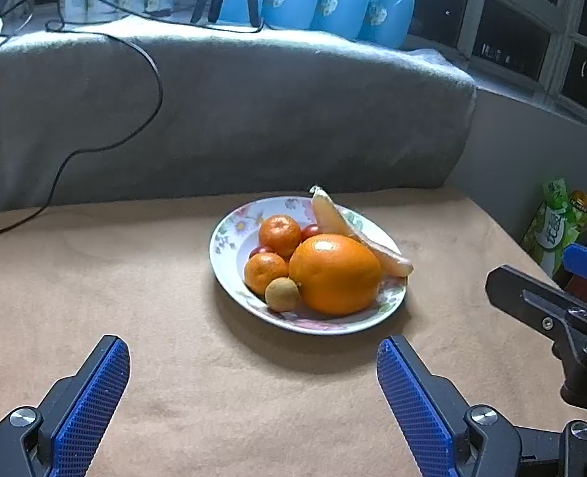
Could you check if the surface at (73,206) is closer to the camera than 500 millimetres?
yes
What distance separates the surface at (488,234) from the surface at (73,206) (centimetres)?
52.8
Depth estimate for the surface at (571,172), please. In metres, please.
0.708
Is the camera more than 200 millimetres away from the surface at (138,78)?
yes
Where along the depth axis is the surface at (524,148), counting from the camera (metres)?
0.596
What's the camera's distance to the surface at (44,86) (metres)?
0.287
